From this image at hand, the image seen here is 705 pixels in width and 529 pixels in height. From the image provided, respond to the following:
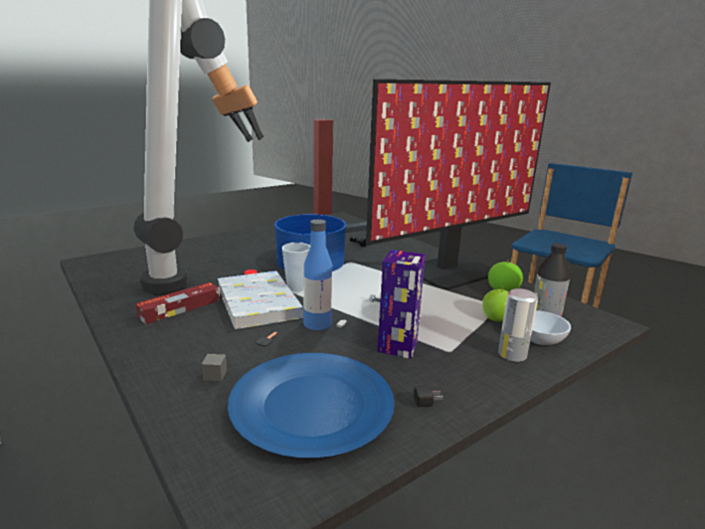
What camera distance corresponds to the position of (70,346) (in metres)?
2.35

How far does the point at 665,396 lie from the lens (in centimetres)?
215.8

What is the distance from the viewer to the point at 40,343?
2.37 meters

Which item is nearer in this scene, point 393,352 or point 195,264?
point 393,352

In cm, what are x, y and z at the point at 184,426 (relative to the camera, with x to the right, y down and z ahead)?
(-25.7, 24.7, 72.4)

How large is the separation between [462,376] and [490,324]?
228mm

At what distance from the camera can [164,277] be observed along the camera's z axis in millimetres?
1157

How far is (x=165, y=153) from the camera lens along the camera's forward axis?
1.07 metres

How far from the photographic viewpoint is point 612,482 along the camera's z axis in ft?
5.51

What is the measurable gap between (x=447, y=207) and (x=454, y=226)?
0.216 feet

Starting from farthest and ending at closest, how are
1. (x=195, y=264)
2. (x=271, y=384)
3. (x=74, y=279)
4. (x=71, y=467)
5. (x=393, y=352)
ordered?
1. (x=71, y=467)
2. (x=195, y=264)
3. (x=74, y=279)
4. (x=393, y=352)
5. (x=271, y=384)

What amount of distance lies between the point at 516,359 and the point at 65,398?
189.4 cm

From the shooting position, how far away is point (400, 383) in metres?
0.85

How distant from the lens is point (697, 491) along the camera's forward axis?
1660 millimetres

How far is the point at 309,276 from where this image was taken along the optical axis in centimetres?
97.5

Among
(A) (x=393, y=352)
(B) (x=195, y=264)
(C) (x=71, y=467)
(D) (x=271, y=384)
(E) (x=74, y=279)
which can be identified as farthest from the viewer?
(C) (x=71, y=467)

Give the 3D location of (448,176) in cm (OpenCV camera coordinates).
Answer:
(24.4, -22.3, 121.8)

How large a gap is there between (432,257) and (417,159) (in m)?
0.40

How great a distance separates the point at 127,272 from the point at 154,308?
320 millimetres

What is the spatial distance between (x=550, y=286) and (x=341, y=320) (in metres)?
0.46

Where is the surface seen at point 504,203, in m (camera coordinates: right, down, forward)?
(0.433, -0.174, 1.377)

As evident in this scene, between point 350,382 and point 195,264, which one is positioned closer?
point 350,382

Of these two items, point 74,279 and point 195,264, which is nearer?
point 74,279
